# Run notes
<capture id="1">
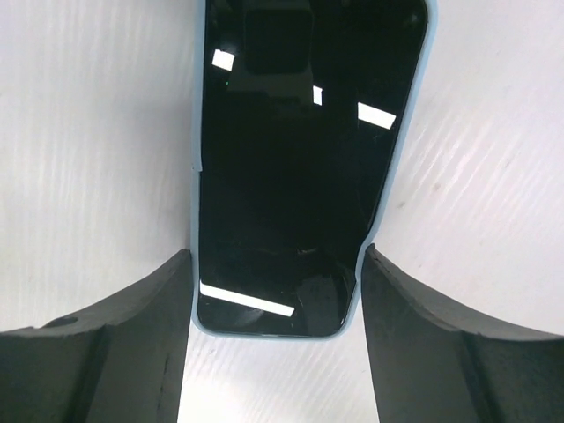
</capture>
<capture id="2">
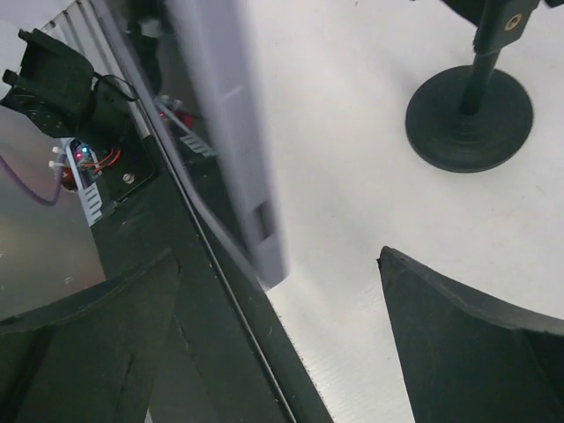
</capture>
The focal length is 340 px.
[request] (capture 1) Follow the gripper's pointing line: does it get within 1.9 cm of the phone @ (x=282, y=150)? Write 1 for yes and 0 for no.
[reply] 0
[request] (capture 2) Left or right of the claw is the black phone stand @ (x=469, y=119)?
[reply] right
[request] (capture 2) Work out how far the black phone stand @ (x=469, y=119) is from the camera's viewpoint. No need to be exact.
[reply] approximately 32 cm
